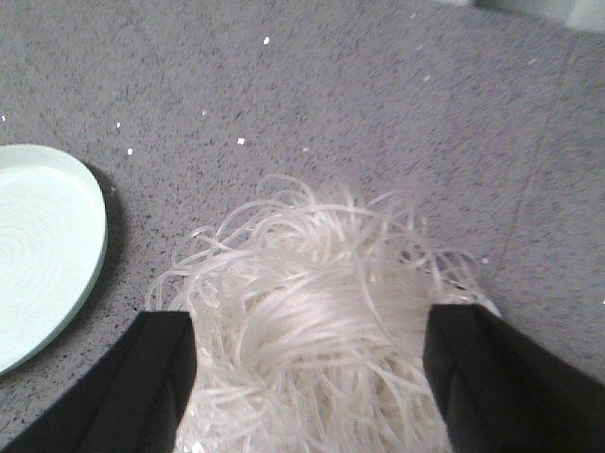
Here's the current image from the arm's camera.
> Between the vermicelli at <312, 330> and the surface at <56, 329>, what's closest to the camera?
The vermicelli at <312, 330>
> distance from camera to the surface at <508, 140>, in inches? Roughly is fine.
13 inches
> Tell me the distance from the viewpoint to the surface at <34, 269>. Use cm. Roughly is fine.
32 centimeters
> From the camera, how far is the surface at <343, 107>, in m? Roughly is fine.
0.37 meters
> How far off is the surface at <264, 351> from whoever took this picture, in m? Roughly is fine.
0.19 meters
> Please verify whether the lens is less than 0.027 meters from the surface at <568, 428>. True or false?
False
